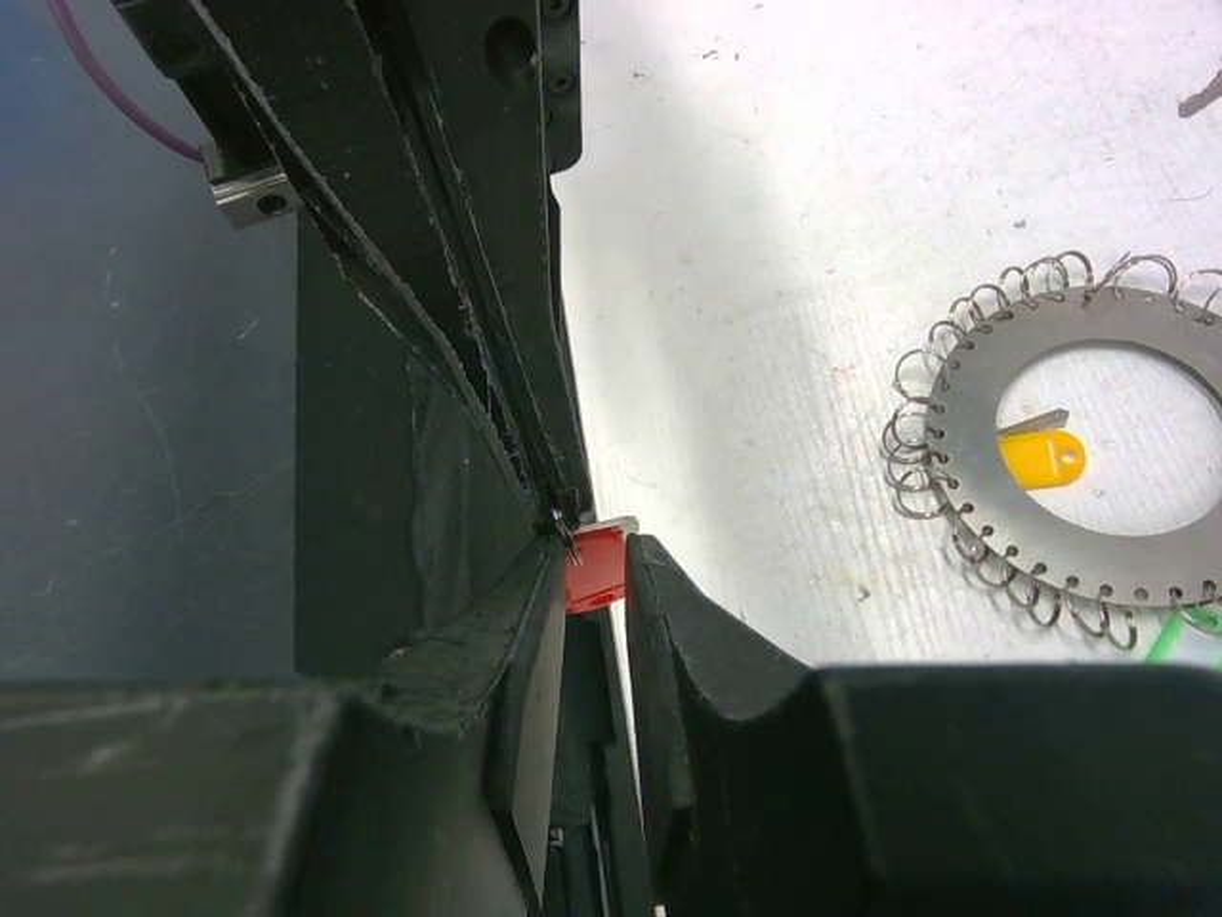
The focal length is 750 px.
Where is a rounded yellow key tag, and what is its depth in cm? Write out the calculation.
Position in the image: (1043, 459)
Edge pixels: (1007, 464), (1084, 455)
Apparent size = √((1084 - 1007)² + (464 - 455)²) = 78 px
Actual size ≈ 3.1 cm
Depth = focal length · actual size / apparent size = 750 · 3.1 / 78 = 29.8 cm
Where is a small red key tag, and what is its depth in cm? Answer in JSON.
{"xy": [596, 570], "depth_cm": 14.7}
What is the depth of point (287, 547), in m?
0.38
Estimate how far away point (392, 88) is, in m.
0.11
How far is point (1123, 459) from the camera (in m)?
0.30
